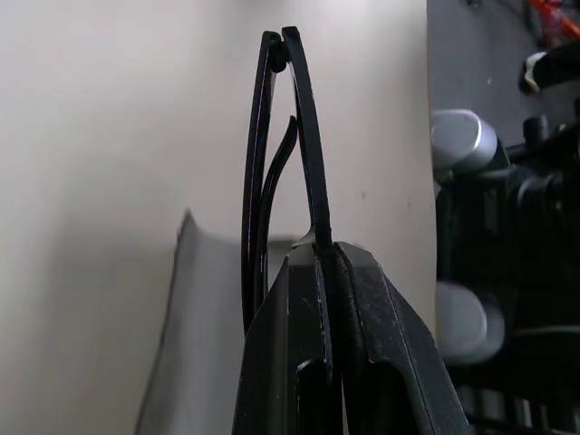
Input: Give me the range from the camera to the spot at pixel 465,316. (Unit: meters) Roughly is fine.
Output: Roughly 0.36 m.
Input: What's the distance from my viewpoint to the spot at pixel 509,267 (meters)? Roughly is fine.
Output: Roughly 0.35 m.
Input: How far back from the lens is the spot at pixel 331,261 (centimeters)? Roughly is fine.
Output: Roughly 8 cm.
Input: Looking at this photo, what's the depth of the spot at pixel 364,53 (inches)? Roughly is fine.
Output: Roughly 11 in.
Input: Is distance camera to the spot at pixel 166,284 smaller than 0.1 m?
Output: Nope.
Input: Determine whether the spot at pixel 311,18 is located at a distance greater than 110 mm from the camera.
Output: Yep.
